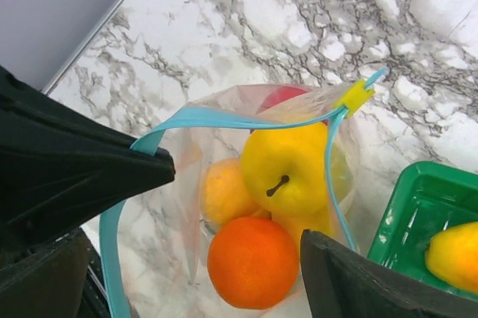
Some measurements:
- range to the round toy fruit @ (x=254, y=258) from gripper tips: 5.1 inches.
